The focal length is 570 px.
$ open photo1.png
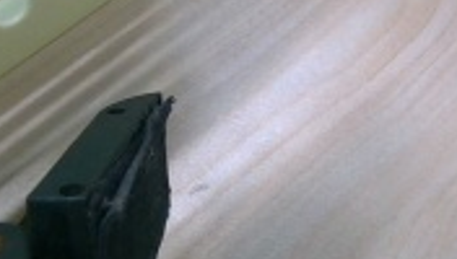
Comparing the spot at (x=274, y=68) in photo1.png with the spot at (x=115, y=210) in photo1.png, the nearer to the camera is the spot at (x=115, y=210) in photo1.png.
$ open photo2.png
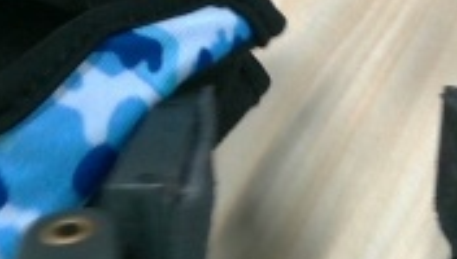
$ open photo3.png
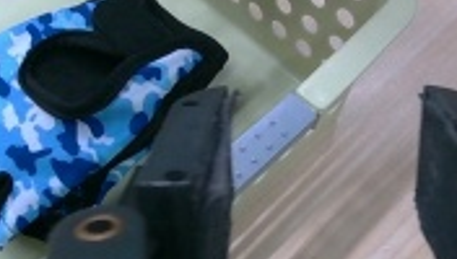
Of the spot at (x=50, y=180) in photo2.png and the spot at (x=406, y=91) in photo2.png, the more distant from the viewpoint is the spot at (x=406, y=91) in photo2.png.
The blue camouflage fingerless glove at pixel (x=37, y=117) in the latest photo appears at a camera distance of 22 centimeters.
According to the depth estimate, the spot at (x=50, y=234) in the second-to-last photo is 7 centimeters from the camera.
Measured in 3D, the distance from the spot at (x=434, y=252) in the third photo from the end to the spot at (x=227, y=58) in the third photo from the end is 7 centimeters.
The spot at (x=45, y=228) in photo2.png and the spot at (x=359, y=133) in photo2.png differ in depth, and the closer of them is the spot at (x=45, y=228) in photo2.png.
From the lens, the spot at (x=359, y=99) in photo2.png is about 16 centimeters away.
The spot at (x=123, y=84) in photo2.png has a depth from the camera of 9 centimeters.
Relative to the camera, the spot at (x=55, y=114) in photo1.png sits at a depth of 14 centimeters.
